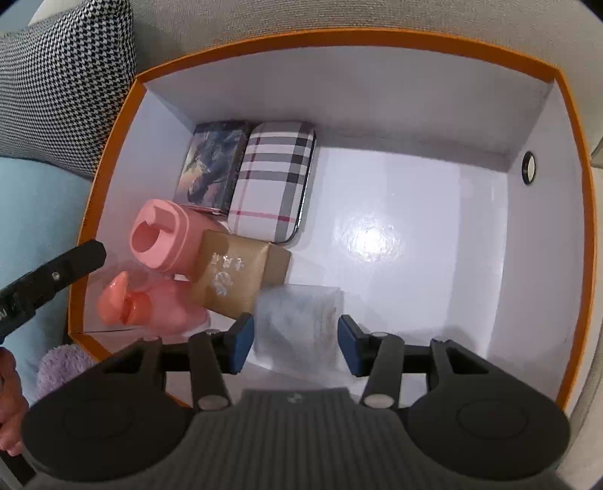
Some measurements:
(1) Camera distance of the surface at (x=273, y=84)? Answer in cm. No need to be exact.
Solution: 17
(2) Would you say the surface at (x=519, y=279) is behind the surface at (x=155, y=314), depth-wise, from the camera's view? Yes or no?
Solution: no
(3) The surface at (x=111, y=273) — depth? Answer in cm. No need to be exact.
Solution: 18
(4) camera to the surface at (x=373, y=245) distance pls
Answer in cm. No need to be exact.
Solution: 20
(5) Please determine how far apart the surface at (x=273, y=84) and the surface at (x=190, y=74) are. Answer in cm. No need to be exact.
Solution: 6
